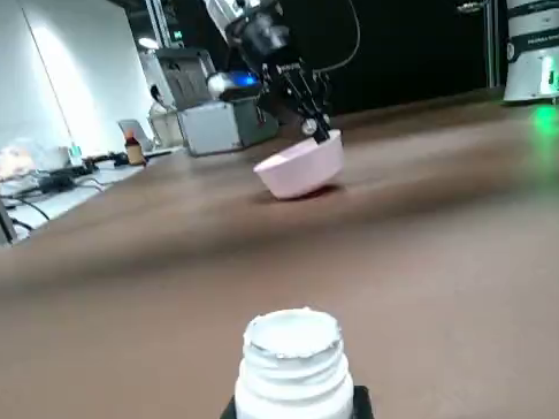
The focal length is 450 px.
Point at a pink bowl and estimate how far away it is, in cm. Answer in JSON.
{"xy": [304, 167], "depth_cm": 52.8}
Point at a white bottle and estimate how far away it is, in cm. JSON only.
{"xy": [293, 383], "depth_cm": 11.3}
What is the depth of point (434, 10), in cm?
154.8
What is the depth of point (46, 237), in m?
0.608
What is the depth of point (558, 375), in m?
0.189
